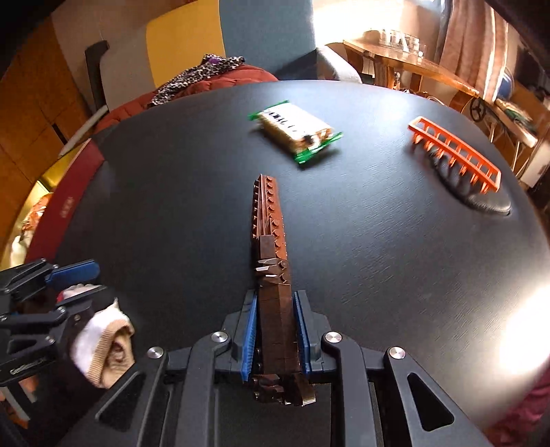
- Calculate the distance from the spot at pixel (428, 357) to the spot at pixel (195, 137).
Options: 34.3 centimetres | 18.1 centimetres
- 34.3 centimetres
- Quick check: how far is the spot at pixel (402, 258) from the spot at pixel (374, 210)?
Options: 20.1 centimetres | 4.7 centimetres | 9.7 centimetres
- 4.7 centimetres
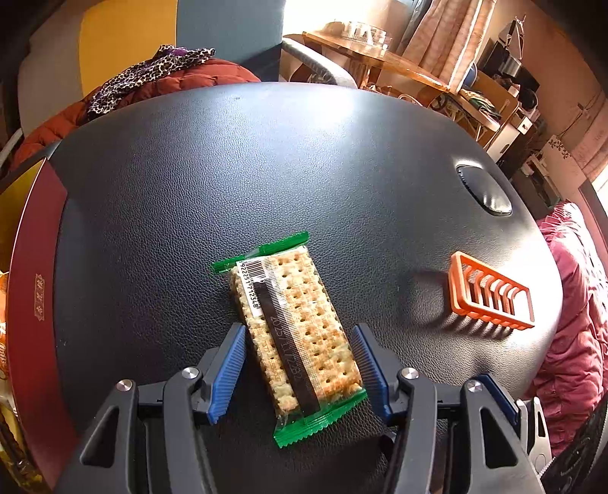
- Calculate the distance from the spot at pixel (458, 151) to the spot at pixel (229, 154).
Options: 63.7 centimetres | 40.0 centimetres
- 40.0 centimetres
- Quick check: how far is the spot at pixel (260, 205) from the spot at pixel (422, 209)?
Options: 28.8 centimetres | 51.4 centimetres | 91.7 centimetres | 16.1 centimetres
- 16.1 centimetres
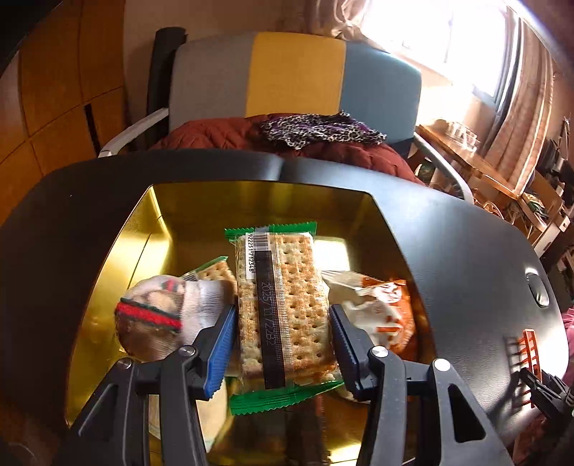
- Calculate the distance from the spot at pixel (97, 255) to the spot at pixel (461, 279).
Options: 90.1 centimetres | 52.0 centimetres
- 52.0 centimetres
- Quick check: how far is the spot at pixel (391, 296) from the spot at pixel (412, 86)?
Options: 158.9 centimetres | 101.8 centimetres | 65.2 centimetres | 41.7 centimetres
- 101.8 centimetres
